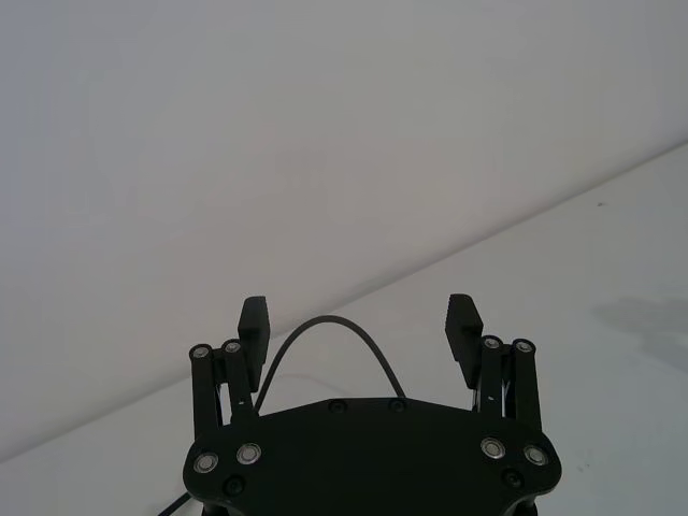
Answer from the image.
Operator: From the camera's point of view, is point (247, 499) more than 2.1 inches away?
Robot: Yes.
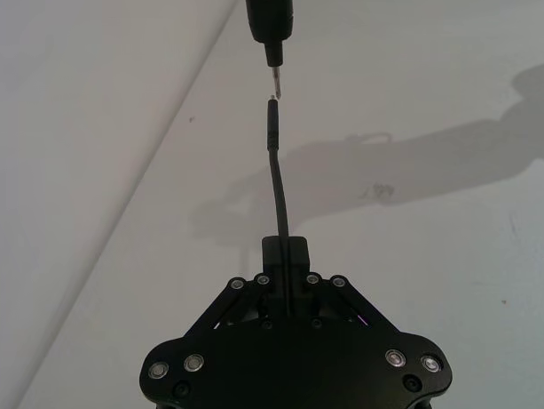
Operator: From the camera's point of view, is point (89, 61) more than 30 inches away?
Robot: No.
